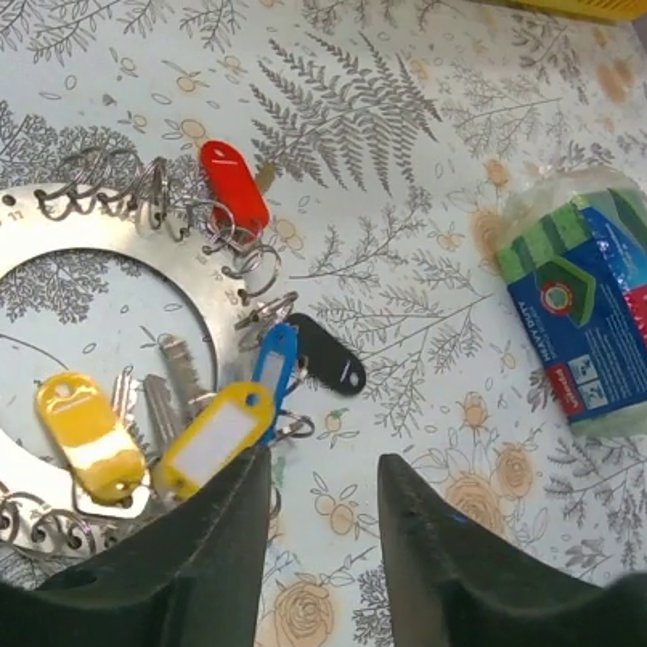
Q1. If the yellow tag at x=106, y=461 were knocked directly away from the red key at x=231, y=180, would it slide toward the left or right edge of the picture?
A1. left

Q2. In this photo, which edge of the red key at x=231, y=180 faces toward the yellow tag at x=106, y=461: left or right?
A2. left

